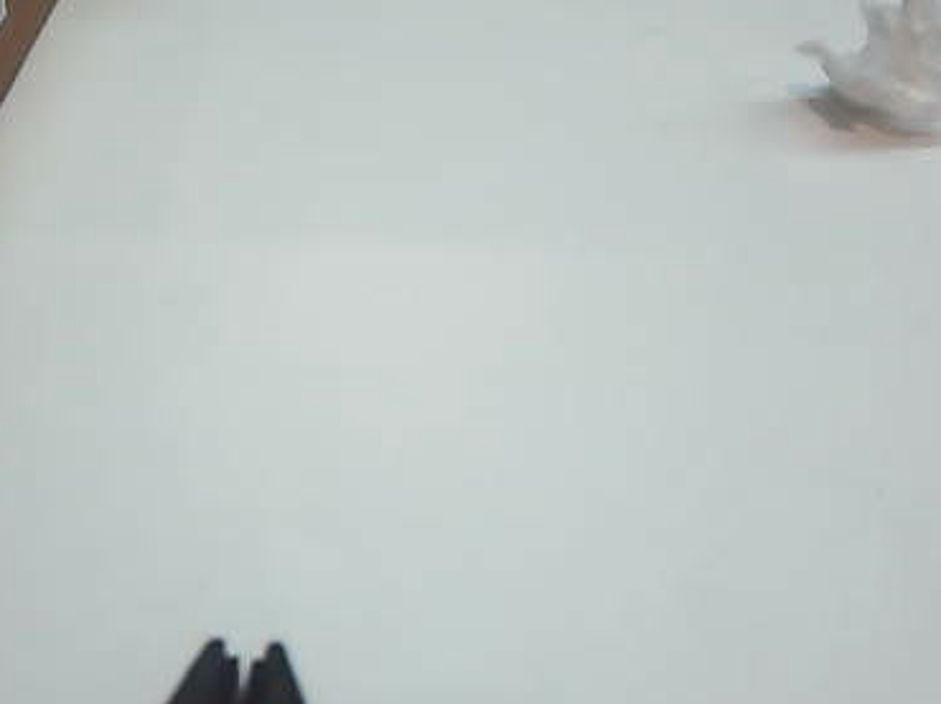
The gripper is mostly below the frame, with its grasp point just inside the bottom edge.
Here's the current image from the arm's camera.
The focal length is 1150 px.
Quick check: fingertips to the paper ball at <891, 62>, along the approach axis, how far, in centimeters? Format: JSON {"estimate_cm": 30.5}
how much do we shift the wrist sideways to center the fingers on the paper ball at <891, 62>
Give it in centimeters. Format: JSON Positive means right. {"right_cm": 18.2}
